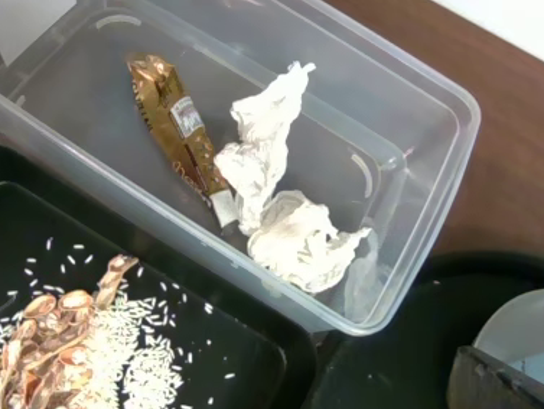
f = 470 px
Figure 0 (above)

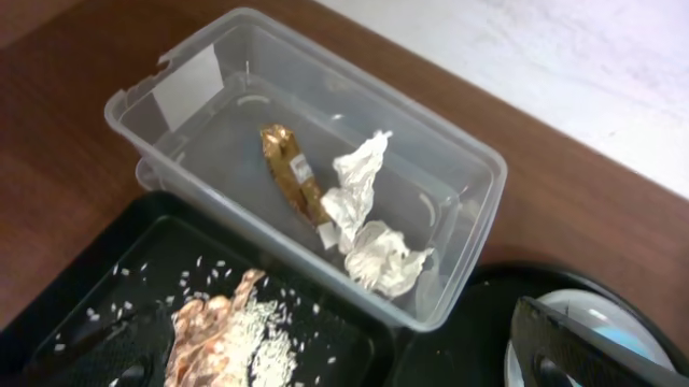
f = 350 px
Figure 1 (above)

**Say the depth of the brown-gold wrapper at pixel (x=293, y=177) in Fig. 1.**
37.2 centimetres

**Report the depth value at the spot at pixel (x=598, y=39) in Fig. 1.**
40.4 centimetres

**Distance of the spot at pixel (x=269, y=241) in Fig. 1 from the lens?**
28.2 centimetres

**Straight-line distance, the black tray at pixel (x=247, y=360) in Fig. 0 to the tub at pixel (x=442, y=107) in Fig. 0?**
22.1 centimetres

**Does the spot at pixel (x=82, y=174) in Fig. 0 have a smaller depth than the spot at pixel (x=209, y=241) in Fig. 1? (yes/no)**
yes

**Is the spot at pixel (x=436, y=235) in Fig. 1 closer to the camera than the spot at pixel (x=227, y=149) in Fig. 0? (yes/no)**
no

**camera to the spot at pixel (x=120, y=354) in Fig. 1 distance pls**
7.3 centimetres

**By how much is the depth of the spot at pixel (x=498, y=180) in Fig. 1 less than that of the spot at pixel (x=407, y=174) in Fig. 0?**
7.2 centimetres

